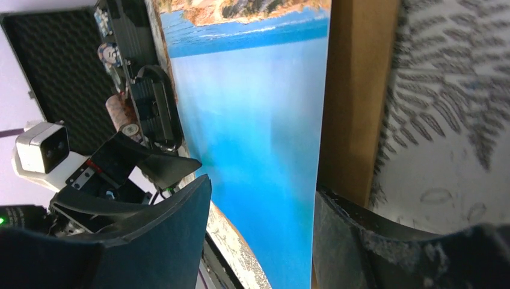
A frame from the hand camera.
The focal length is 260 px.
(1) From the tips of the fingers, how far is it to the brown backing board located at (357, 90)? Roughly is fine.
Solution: 7 cm.
